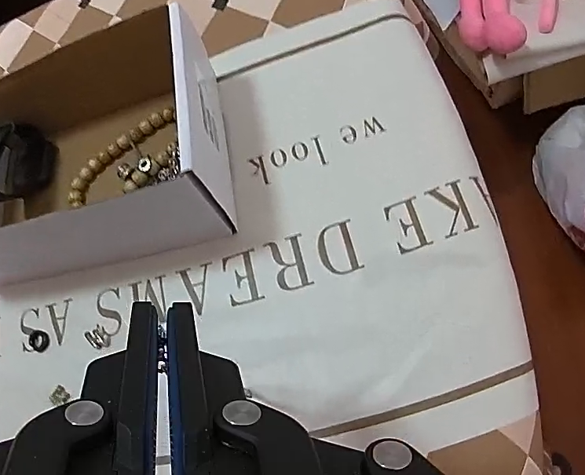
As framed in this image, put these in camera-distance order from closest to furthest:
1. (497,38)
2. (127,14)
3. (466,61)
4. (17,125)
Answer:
1. (17,125)
2. (127,14)
3. (497,38)
4. (466,61)

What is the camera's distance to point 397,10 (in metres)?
0.30

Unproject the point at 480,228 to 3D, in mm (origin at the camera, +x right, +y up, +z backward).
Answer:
(98, 2, -236)

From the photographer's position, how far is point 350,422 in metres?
0.22

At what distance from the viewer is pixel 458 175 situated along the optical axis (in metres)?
0.25

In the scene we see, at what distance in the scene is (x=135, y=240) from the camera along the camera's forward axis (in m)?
0.25

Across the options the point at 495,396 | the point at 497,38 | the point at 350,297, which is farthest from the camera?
the point at 497,38

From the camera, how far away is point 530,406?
200 millimetres

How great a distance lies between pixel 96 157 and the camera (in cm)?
29.2

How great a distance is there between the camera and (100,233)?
231 millimetres

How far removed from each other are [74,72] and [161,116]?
64 millimetres

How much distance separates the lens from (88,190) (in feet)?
0.95

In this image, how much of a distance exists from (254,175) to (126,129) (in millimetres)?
101

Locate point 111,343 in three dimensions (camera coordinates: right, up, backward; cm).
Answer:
(-9.8, -6.1, -25.3)

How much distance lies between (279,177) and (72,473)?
0.716ft

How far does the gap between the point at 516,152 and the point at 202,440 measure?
756mm

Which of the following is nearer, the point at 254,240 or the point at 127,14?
the point at 254,240

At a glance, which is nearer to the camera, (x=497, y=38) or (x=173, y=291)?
(x=173, y=291)

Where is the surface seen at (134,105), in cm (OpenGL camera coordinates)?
(-10.7, 9.1, -31.1)

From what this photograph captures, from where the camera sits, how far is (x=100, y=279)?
26.9 centimetres

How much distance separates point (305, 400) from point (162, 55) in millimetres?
217

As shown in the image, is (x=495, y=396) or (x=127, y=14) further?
(x=127, y=14)

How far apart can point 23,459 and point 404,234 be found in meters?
0.21
